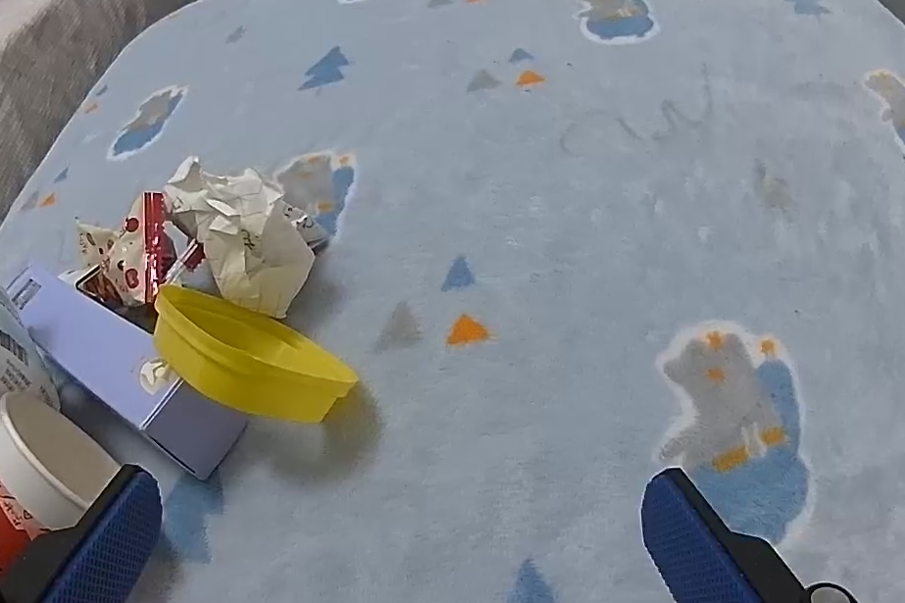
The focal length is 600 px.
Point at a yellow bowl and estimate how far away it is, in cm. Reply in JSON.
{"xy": [246, 361], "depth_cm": 17.5}
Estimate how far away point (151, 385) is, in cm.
19.6
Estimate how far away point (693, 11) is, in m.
0.34
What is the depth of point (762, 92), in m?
0.27
